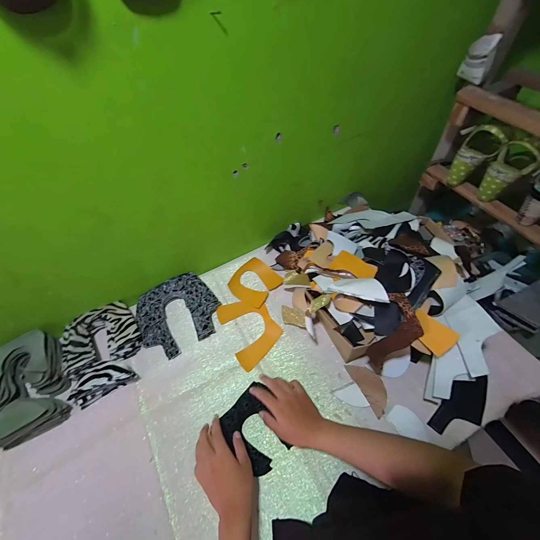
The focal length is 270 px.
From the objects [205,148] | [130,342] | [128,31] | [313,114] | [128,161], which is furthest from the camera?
[130,342]

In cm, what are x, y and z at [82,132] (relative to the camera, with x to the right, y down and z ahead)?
(-28.4, -20.9, 40.8)

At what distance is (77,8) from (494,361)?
901 mm

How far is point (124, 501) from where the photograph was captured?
19.42 inches

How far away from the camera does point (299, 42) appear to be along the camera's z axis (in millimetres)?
461

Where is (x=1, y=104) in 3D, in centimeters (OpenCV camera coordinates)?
(-35.0, -21.7, 35.1)

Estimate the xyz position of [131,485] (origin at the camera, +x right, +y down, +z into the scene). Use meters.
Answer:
(-0.260, 0.405, 0.505)

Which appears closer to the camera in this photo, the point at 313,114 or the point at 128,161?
the point at 128,161

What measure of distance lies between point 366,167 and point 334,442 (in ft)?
2.418

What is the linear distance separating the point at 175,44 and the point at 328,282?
468 millimetres

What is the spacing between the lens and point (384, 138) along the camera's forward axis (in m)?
0.780

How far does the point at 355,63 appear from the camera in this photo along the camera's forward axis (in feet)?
1.880

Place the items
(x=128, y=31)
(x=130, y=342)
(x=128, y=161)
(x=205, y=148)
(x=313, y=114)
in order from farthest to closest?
(x=130, y=342), (x=313, y=114), (x=205, y=148), (x=128, y=161), (x=128, y=31)

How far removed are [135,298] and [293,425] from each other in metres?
0.510

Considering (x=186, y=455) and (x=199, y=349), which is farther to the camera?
(x=199, y=349)

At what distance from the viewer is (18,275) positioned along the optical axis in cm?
51.9

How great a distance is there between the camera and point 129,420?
566 millimetres

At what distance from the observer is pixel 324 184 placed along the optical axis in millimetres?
735

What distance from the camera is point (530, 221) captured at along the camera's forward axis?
1.986 feet

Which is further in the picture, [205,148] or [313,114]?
[313,114]

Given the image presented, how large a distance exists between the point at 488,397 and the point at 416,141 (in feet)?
2.250

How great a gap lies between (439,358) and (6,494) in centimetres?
85.9

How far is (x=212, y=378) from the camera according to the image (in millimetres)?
595
